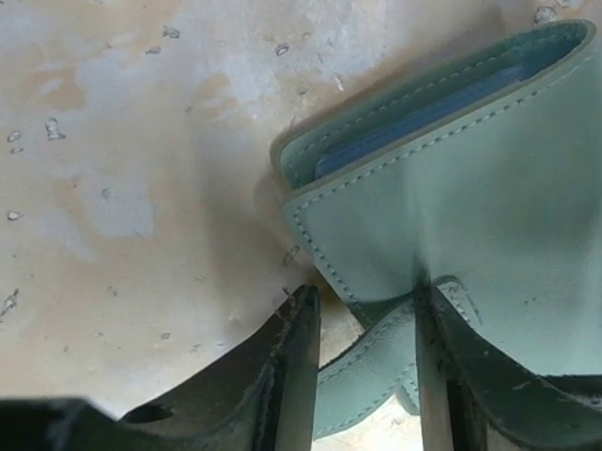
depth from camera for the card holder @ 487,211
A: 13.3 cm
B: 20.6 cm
A
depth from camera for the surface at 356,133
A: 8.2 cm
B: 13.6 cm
B
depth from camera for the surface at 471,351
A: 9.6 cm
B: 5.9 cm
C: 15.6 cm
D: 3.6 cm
A
